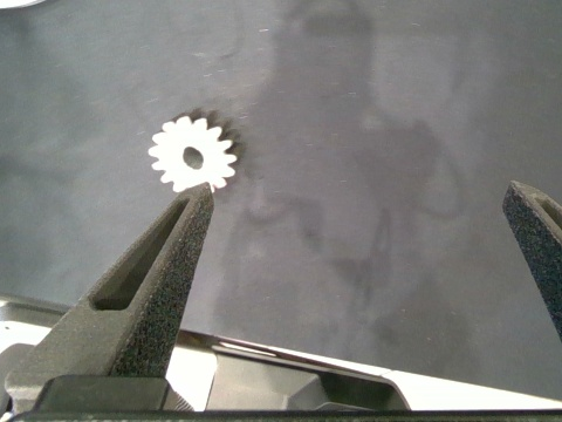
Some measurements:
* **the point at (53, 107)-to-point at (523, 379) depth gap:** 0.068 metres
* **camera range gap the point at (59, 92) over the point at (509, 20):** 0.050 metres
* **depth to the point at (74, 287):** 0.336 metres
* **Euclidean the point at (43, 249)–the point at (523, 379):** 0.438 metres
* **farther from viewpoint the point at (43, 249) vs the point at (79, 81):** The point at (43, 249)
